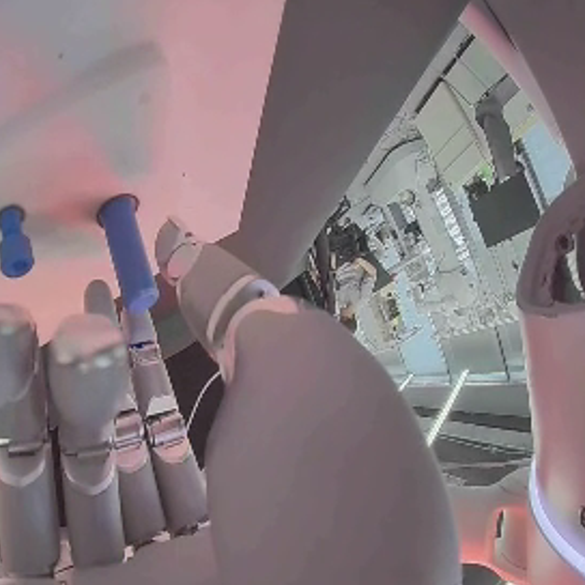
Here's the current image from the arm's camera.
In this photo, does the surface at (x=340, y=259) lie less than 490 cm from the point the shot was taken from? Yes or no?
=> yes
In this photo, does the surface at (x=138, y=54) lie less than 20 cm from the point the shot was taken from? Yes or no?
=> yes
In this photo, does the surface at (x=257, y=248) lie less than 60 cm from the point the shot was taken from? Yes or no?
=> yes
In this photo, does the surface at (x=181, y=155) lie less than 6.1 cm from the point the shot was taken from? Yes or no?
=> no
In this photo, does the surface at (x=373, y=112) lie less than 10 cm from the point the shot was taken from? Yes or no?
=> no
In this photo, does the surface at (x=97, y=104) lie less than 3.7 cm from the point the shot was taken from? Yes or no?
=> no
